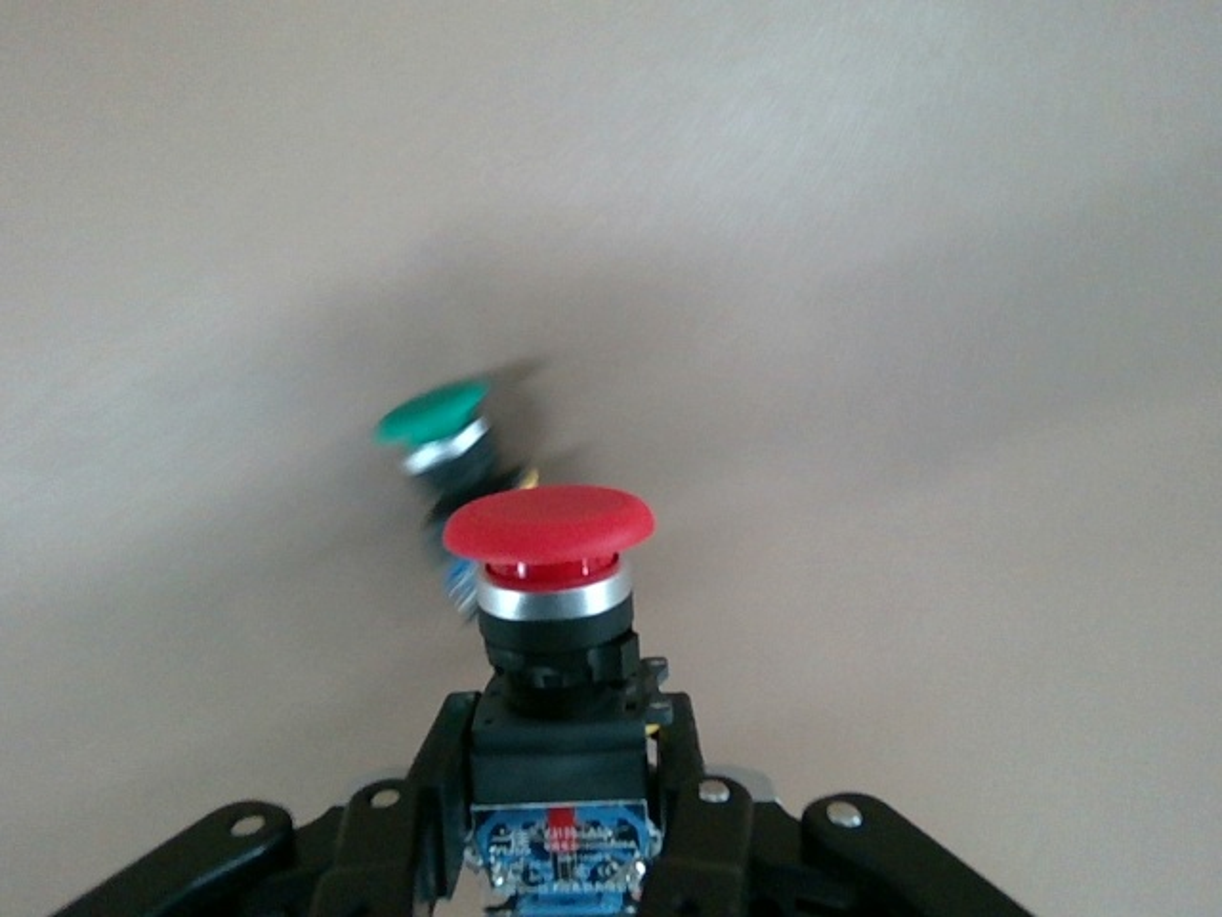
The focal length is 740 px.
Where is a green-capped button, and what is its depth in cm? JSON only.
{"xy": [434, 415], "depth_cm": 25.2}
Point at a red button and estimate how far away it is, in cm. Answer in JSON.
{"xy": [558, 535], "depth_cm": 13.9}
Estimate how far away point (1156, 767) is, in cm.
31.8
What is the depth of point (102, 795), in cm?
33.5
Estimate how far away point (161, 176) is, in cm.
25.4
